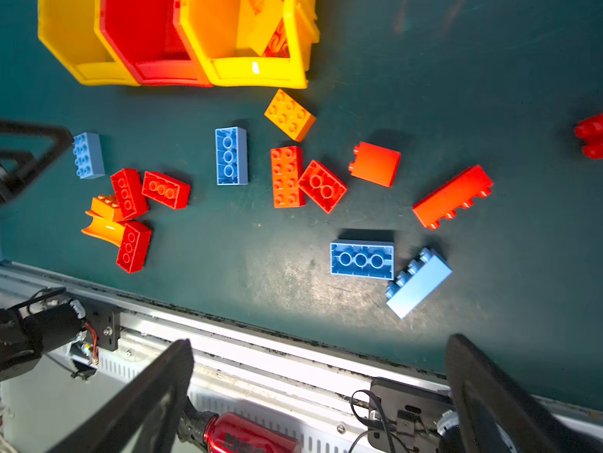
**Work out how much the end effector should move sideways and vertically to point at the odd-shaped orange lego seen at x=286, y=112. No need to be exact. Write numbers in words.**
twenty-one millimetres left; forty-five millimetres up

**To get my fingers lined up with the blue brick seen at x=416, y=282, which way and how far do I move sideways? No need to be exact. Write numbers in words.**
one hundred one millimetres right

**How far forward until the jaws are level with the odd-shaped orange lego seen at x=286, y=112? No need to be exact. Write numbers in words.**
two hundred thirty-eight millimetres

